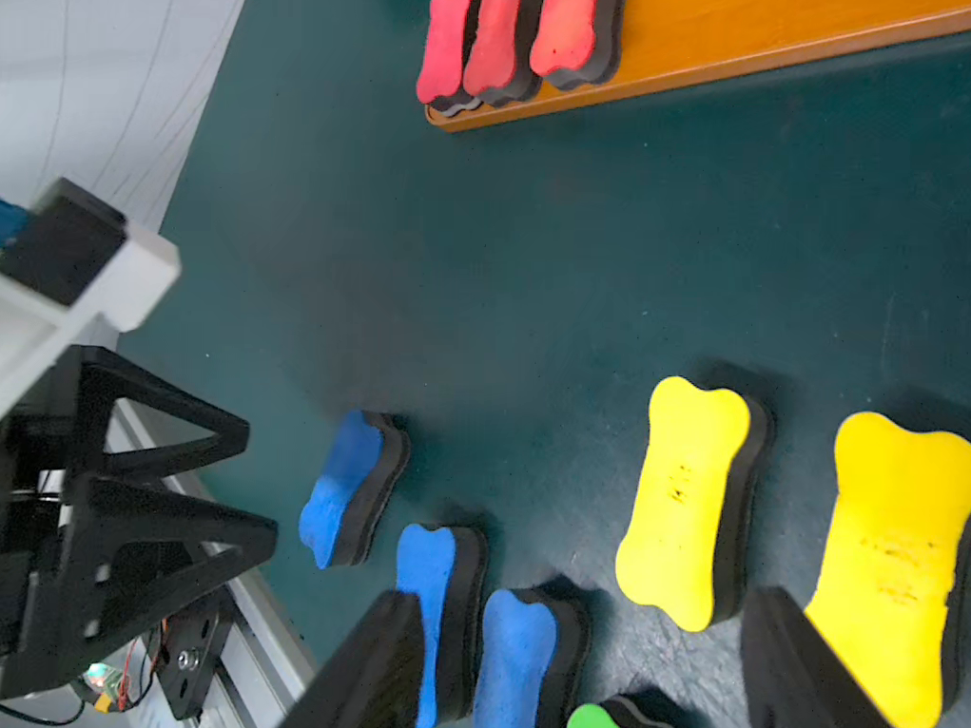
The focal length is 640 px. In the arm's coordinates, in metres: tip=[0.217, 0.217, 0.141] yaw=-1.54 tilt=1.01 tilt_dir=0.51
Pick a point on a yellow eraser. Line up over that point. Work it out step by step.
Yellow eraser: pixel (896, 562)
Where the gripper would land: (822, 603)
Error right in the image ≈ 0.020 m
Error up in the image ≈ 0.010 m
Image right, in the arm's axes = (cos(yaw), sin(yaw)) = (cos(-1.54), sin(-1.54)) = (0.031, -1.000)
Image up, in the arm's axes = (-sin(yaw), cos(yaw)) = (1.000, 0.031)
Move = error right × image right + error up × image up = 0.020 × (0.031, -1.000) + 0.010 × (1.000, 0.031) = (0.011, -0.020) m
Target = tip + move = (0.217, 0.217) + (0.011, -0.020) = (0.228, 0.197) m
Distance to move = √(0.011² + (-0.020)²) = 0.023 m
Lined up before the move (within 0.02 m)? 0.023 ≥ 0.02, so no
